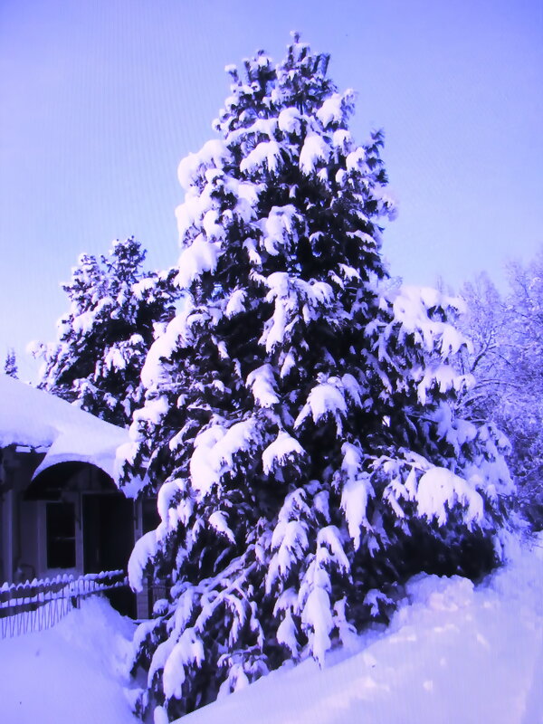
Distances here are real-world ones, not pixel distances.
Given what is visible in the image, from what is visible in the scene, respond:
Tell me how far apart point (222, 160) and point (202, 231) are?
1024 mm

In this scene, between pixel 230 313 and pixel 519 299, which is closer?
pixel 230 313

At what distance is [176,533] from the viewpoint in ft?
22.6

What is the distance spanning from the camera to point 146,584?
693 centimetres

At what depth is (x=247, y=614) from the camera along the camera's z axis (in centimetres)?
645

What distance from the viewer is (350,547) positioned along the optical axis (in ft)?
21.2

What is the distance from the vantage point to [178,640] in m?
6.38

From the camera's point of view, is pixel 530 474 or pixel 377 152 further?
pixel 530 474

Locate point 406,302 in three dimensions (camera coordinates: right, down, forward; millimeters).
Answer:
(1597, -700, 6699)

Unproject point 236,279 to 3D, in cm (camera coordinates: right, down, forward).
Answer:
(-49, -117, 803)

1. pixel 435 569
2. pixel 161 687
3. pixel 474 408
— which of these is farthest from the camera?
pixel 474 408

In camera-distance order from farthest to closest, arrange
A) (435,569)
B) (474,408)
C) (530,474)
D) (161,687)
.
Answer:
(530,474)
(474,408)
(435,569)
(161,687)

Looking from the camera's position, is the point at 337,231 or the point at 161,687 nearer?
the point at 161,687

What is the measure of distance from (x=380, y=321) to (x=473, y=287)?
1730 centimetres

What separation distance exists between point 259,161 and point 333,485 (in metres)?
4.23

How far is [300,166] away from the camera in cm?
741

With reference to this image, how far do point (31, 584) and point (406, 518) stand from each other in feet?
15.7

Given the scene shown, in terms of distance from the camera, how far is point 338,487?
253 inches

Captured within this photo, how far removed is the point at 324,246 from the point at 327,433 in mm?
2640

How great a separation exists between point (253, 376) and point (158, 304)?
1489 cm

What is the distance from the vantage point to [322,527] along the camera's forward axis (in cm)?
654

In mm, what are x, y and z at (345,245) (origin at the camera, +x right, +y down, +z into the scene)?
(1011, -1594, 7781)

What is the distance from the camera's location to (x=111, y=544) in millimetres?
10953
